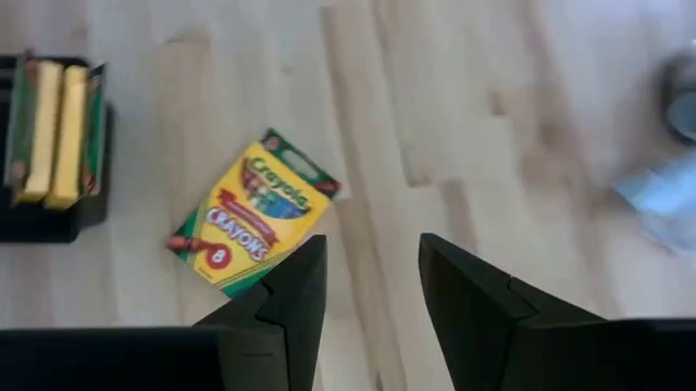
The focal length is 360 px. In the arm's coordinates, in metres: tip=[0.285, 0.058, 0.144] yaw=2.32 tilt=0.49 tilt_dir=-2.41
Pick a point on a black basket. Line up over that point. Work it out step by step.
Black basket: pixel (33, 224)
Where the gripper would land: (360, 248)
Offset right in the picture ≈ -0.187 m
Offset up in the picture ≈ 0.014 m
Picture right, in the arm's axes = (cos(yaw), sin(yaw)) = (cos(2.32), sin(2.32)) = (-0.681, 0.732)
Picture up, in the arm's axes = (-sin(yaw), cos(yaw)) = (-0.732, -0.681)
Move = offset right · picture right + offset up · picture up = -0.187 · (-0.681, 0.732) + 0.014 · (-0.732, -0.681) = (0.117, -0.146) m
Target = tip + move = (0.285, 0.058) + (0.117, -0.146) = (0.402, -0.088) m
Distance to move = √(0.117² + (-0.146)²) = 0.187 m
Already lined up (within 0.02 m)? 0.187 ≥ 0.02, so no
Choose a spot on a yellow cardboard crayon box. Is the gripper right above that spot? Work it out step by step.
Yellow cardboard crayon box: pixel (247, 226)
Where the gripper would land: (360, 248)
Offset right in the picture ≈ -0.080 m
Offset up in the picture ≈ 0.015 m
Picture right, in the arm's axes = (cos(yaw), sin(yaw)) = (cos(2.32), sin(2.32)) = (-0.681, 0.732)
Picture up, in the arm's axes = (-sin(yaw), cos(yaw)) = (-0.732, -0.681)
Move = offset right · picture right + offset up · picture up = -0.080 · (-0.681, 0.732) + 0.015 · (-0.732, -0.681) = (0.044, -0.069) m
Target = tip + move = (0.285, 0.058) + (0.044, -0.069) = (0.329, -0.011) m
Distance to move = √(0.044² + (-0.069)²) = 0.082 m
Lined up (within 0.02 m)? 0.082 ≥ 0.02, so no
